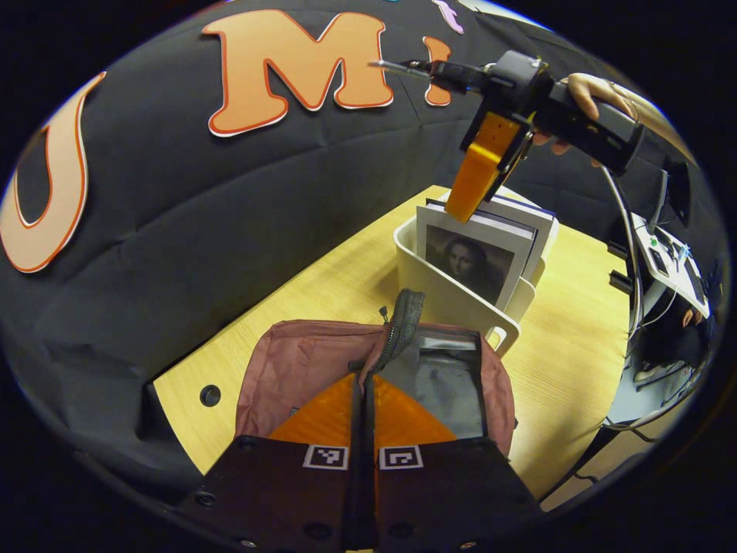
How much distance lies between the surface at 335,435 and the surface at 384,135, point to point? -> 57.3 centimetres.
which is deeper the surface at 278,200 or the surface at 266,413 -> The surface at 278,200.
Is it the case that the surface at 219,314 lies farther from the camera than the surface at 477,292? Return a boolean. -> True
Which is closer: the surface at 335,435, the surface at 384,135? -> The surface at 335,435.
